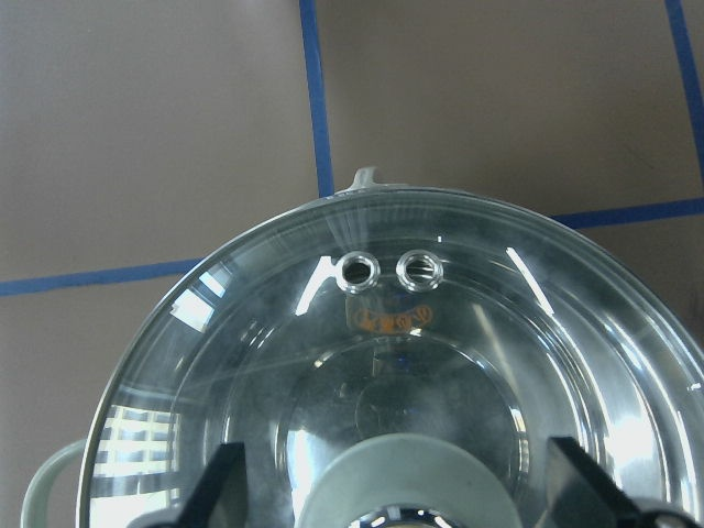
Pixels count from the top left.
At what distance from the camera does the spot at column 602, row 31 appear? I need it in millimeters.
The spot at column 602, row 31 is at a depth of 333 mm.

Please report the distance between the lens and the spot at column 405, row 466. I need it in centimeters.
The estimated depth of the spot at column 405, row 466 from the camera is 14.7 cm.

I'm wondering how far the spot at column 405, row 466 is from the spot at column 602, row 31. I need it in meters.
The estimated distance from the spot at column 405, row 466 to the spot at column 602, row 31 is 0.317 m.

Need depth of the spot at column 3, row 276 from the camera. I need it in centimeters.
The spot at column 3, row 276 sits 34.6 cm from the camera.

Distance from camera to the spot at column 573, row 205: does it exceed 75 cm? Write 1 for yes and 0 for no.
0

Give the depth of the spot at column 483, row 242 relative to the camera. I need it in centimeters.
The spot at column 483, row 242 lies at roughly 20.9 cm from the camera.

